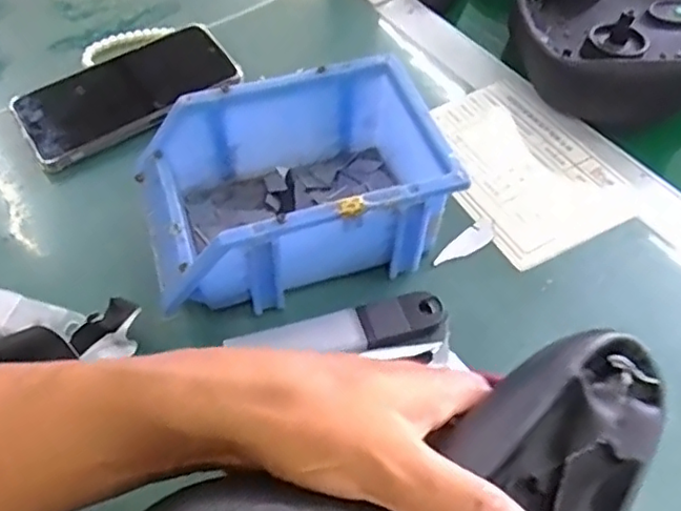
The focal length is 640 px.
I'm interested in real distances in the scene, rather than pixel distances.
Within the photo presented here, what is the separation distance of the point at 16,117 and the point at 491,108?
1.187ft

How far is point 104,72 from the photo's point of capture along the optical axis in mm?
497

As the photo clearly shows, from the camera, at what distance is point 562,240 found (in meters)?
0.43

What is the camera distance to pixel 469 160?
46.9cm

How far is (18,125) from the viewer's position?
46.8 cm

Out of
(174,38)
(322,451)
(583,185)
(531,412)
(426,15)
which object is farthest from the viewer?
(426,15)

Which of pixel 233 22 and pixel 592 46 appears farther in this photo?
pixel 233 22

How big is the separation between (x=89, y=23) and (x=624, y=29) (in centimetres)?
44.2

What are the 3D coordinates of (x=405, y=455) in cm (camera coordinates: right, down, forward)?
(2.0, 6.2, 20.2)

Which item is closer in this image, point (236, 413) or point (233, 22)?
point (236, 413)

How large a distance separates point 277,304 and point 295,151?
0.400 feet

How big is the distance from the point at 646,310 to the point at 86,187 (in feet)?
1.24

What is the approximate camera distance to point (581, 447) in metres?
0.24

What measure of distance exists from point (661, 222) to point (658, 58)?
0.12 meters

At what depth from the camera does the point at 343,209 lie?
1.123ft

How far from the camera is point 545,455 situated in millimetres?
241

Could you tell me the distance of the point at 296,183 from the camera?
1.478 feet

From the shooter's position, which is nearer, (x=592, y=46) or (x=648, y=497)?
(x=648, y=497)

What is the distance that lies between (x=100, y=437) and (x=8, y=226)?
0.26 meters

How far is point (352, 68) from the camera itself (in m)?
0.41

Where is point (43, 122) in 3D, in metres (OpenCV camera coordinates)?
(-0.221, -0.099, 0.467)

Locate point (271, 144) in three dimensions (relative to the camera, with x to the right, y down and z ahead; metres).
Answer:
(-0.047, -0.076, 0.440)

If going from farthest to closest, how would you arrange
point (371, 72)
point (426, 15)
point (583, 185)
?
point (426, 15), point (583, 185), point (371, 72)
